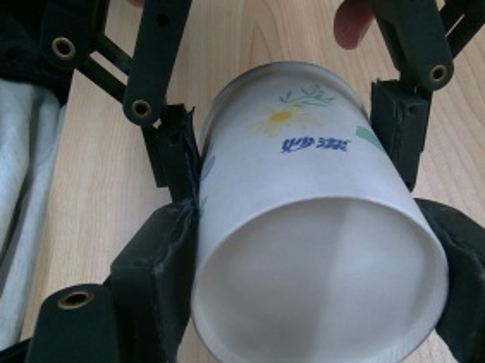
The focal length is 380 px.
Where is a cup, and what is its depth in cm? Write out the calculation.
Pixel: (320, 288)
Edges: (200, 220), (431, 234)
Span in pixels = √((431 - 200)² + (234 - 220)²) = 231 px
Actual span ≈ 4.5 cm
Distance = focal length · actual span / span in pixels = 380 · 4.5 / 231 = 7.4 cm
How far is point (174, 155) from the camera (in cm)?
10.8
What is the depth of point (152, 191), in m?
0.20
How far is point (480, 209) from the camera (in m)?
0.17
